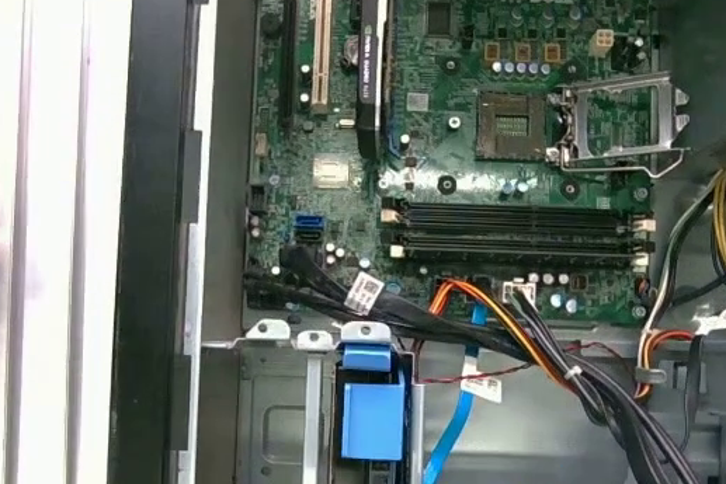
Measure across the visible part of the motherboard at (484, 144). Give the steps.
True span ≈ 24.0 cm
Endpoints: (253, 133), (658, 154)
Apparent span = √((658 − 253)² + (154 − 133)²) = 406 px
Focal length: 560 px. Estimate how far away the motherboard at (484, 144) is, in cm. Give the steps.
Distance = focal length × true span ÷ apparent span = 560 × 24.0 ÷ 406 = 33.1 cm
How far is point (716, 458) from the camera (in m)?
0.336
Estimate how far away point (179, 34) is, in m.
0.183
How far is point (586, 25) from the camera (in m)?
0.341
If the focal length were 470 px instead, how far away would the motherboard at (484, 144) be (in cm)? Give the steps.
Distance = focal length × true span ÷ apparent span = 470 × 24.0 ÷ 406 = 27.8 cm
